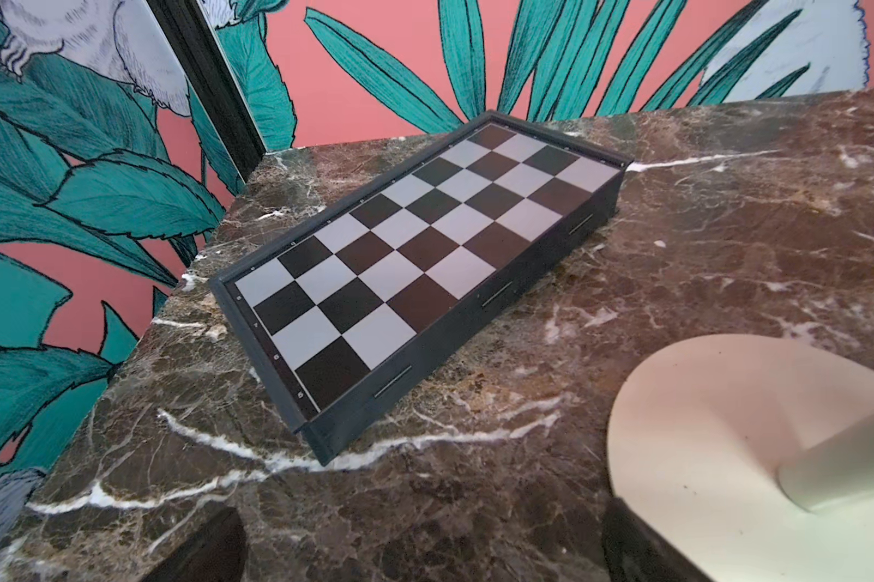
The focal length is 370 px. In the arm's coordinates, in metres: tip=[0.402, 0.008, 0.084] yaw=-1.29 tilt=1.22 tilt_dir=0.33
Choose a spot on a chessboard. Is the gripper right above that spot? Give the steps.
Chessboard: pixel (337, 301)
Going straight down, the gripper lands at: (446, 577)
Offset right in the picture ≈ -0.050 m
Offset up in the picture ≈ 0.114 m
Picture right, in the arm's axes = (cos(yaw), sin(yaw)) = (cos(-1.29), sin(-1.29)) = (0.277, -0.961)
Picture up, in the arm's axes = (-sin(yaw), cos(yaw)) = (0.961, 0.277)
Move = offset right × picture right + offset up × picture up = -0.050 × (0.277, -0.961) + 0.114 × (0.961, 0.277) = (0.096, 0.080) m
Target = tip + move = (0.402, 0.008) + (0.096, 0.080) = (0.498, 0.088) m
Distance to move = √(0.096² + 0.080²) = 0.125 m
Lined up (within 0.02 m)? 0.125 ≥ 0.02, so no
